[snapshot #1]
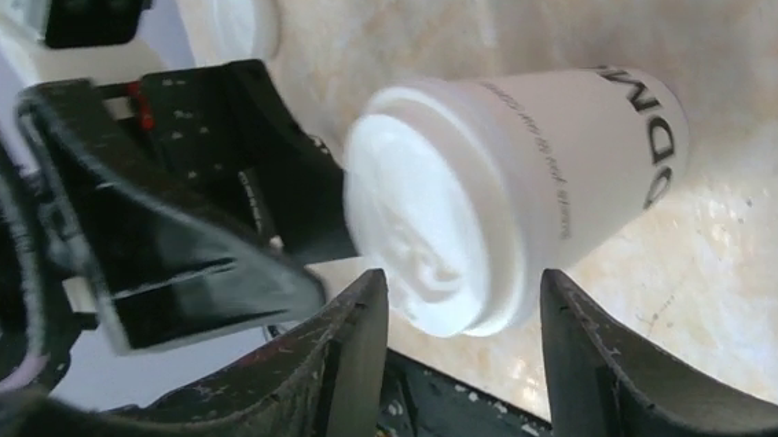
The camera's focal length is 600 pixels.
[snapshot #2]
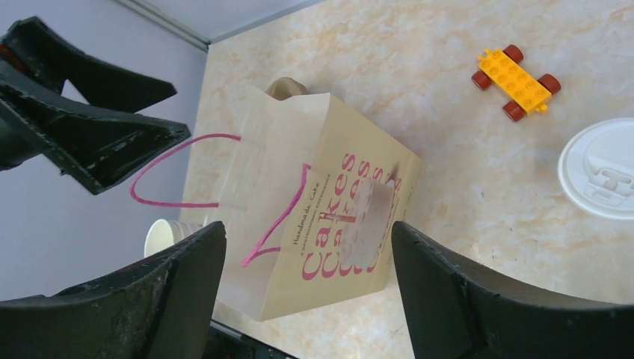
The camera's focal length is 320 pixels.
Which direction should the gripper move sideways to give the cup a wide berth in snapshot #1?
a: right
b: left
b

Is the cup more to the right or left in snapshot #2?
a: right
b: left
b

